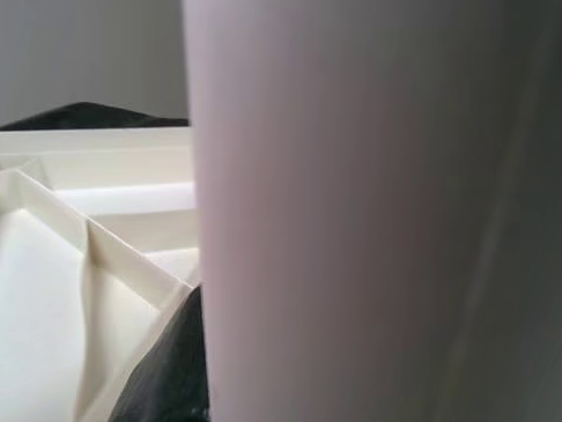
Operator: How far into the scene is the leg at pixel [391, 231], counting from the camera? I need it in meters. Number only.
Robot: 0.052
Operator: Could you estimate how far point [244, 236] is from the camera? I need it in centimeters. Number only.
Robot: 6.2
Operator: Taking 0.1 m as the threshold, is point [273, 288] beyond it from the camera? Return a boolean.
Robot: false
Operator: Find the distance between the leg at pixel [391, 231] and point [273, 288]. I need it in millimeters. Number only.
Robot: 17
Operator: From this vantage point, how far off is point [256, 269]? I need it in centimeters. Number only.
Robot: 6.1
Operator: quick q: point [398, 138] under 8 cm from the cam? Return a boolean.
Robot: true
